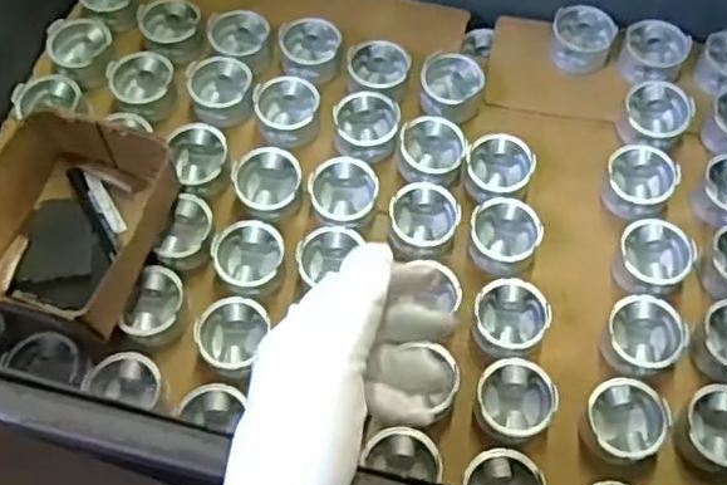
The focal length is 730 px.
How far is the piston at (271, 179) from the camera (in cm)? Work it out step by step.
Endpoints: (268, 146), (268, 221)
True size ≈ 9.0 cm
Size in the image = 221 − 146 = 75 px
Depth = focal length × true size / size in the image = 730 × 9.0 / 75 = 87.6 cm
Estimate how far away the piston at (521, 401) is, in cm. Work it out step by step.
Endpoints: (514, 357), (514, 446)
True size ≈ 9.1 cm
Size in the image = 446 − 357 = 89 px
Depth = focal length × true size / size in the image = 730 × 9.1 / 89 = 74.6 cm
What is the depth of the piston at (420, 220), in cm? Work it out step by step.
Endpoints: (424, 182), (424, 259)
True size ≈ 8.9 cm
Size in the image = 259 − 182 = 77 px
Depth = focal length × true size / size in the image = 730 × 8.9 / 77 = 84.4 cm
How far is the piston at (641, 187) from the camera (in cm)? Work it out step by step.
Endpoints: (603, 181), (681, 181)
True size ≈ 9.3 cm
Size in the image = 681 − 603 = 78 px
Depth = focal length × true size / size in the image = 730 × 9.3 / 78 = 87.0 cm
